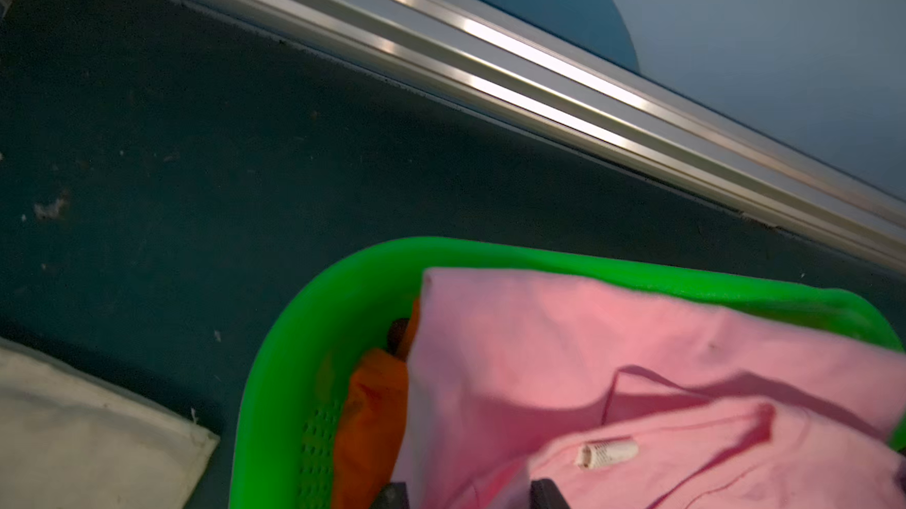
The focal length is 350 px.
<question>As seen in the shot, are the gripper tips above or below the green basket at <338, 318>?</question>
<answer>Below.</answer>
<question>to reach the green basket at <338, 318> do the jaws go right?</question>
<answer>No.</answer>
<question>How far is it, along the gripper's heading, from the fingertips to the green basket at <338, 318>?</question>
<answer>Roughly 0.062 m.</answer>
